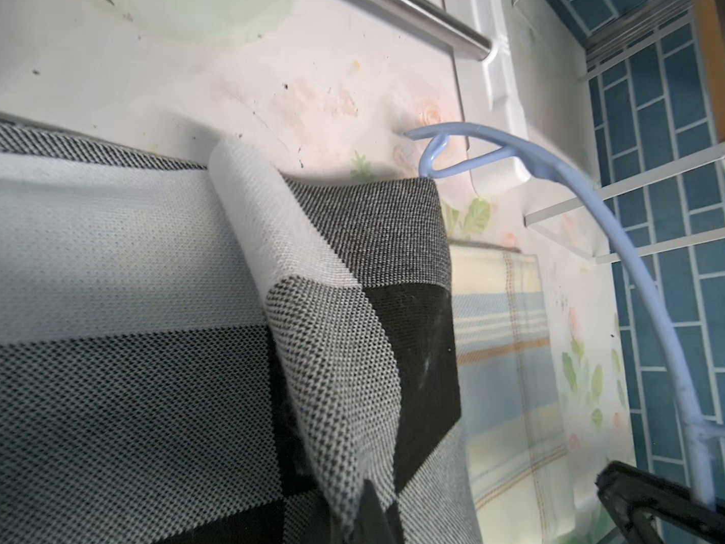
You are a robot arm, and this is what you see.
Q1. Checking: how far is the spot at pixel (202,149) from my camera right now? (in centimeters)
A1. Roughly 18.0cm

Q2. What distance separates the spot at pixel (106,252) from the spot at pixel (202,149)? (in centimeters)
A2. Roughly 7.5cm

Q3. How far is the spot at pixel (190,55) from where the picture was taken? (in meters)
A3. Roughly 0.185m

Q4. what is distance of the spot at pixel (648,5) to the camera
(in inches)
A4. Roughly 22.9in

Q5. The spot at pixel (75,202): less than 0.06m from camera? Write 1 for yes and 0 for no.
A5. 0

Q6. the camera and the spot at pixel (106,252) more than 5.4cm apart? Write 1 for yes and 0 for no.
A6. 1

